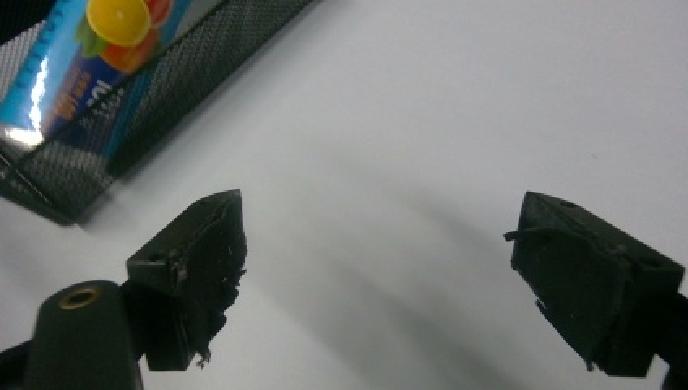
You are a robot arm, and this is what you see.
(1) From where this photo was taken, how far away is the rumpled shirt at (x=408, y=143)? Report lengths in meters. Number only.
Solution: Not in the image
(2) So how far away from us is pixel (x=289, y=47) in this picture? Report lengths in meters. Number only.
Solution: 0.29
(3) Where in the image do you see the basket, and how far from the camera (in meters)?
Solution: (x=187, y=73), 0.25 m
